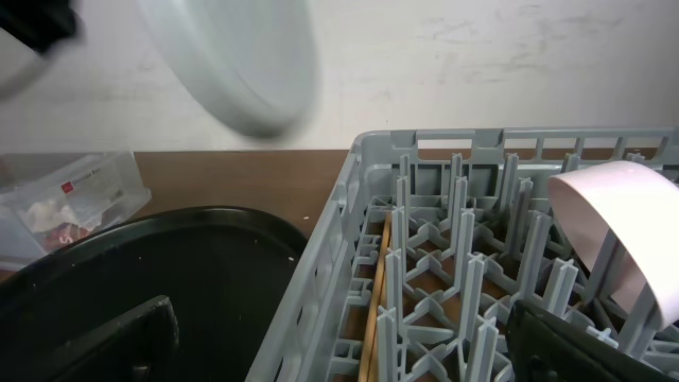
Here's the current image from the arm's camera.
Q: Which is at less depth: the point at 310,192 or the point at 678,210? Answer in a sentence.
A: Of the point at 310,192 and the point at 678,210, the lower depth value goes to the point at 678,210.
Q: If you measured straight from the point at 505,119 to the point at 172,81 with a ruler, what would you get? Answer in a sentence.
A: The point at 172,81 lies at a distance from the point at 505,119 of about 23.8 inches.
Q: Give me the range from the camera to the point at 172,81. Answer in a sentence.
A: The point at 172,81 appears at a camera distance of 25.8 inches.
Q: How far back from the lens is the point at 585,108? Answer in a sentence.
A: The photo places the point at 585,108 at a depth of 20.8 inches.
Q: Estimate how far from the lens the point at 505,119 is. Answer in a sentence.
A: Looking through the camera, the point at 505,119 is about 22.1 inches away.
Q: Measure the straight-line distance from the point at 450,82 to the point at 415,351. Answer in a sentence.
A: Measured in 3D, the distance from the point at 450,82 to the point at 415,351 is 17.2 inches.
